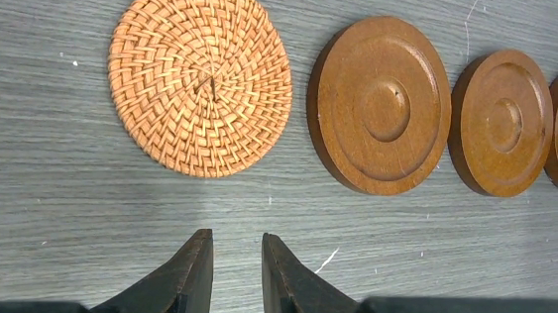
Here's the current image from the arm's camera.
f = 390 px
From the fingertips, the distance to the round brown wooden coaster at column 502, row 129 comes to 25.6 centimeters.
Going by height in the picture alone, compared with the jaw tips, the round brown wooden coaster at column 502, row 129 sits higher.
